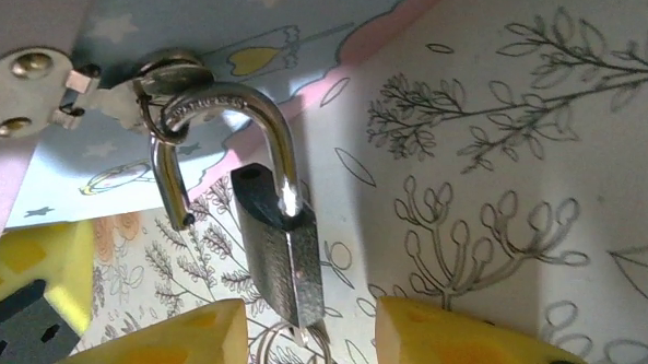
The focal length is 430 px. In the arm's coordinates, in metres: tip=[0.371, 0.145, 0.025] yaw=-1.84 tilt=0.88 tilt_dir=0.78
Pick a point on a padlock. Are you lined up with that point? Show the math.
Padlock: at (282, 245)
Going straight down, the gripper lands at: (355, 300)
Gap right in the image ≈ -0.005 m
Gap up in the image ≈ 0.016 m
Image right, in the arm's axes = (cos(yaw), sin(yaw)) = (cos(-1.84), sin(-1.84)) = (-0.266, -0.964)
Image up, in the arm's axes = (-sin(yaw), cos(yaw)) = (0.964, -0.266)
Move = gap right × image right + gap up × image up = -0.005 × (-0.266, -0.964) + 0.016 × (0.964, -0.266) = (0.017, 0.001) m
Target = tip + move = (0.371, 0.145) + (0.017, 0.001) = (0.388, 0.146) m
Distance to move = √(0.017² + 0.001²) = 0.017 m
Lined up (within 0.02 m)? 0.017 < 0.02, so yes
